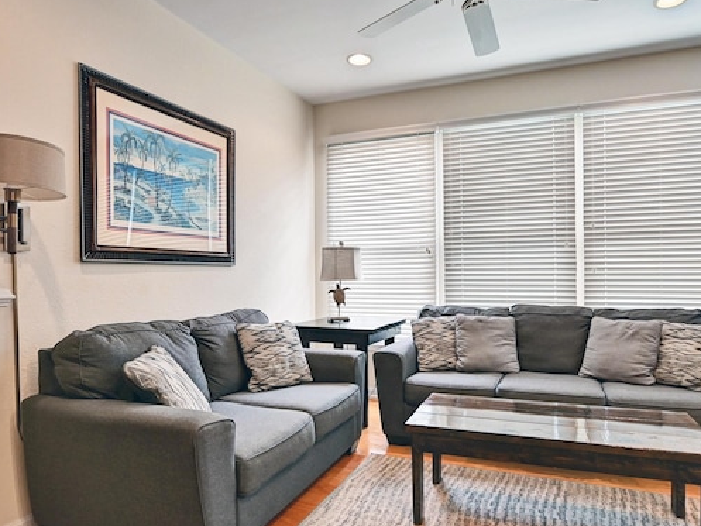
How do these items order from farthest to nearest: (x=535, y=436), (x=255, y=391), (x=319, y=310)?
(x=319, y=310) > (x=255, y=391) > (x=535, y=436)

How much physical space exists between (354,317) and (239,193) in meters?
1.52

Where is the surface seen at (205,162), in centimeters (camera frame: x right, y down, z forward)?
(-96, -67, 310)

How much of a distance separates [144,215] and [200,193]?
478 millimetres

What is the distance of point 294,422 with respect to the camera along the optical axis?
2130 mm

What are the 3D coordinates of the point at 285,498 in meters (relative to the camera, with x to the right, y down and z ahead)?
(-0.30, 1.09, 2.10)

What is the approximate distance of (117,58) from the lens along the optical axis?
2.52m

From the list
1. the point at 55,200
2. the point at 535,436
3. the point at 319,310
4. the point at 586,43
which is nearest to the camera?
the point at 535,436

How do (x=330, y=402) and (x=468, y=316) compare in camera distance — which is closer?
(x=330, y=402)

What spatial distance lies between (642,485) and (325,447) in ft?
5.66

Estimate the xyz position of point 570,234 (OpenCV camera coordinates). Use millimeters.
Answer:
(1751, -224, 3541)

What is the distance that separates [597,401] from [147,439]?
2.26 m

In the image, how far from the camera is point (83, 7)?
2.35 metres

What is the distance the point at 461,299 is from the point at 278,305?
5.14 feet

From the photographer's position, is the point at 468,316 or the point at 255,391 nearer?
the point at 255,391

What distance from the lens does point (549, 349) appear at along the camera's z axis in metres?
3.07

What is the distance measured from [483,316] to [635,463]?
1612 millimetres

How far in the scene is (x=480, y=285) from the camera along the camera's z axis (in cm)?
381

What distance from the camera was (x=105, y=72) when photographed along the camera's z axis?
2.45 metres

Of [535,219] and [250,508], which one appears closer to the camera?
[250,508]

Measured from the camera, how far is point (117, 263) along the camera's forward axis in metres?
2.50

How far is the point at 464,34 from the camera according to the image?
307 cm

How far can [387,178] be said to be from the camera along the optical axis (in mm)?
4168
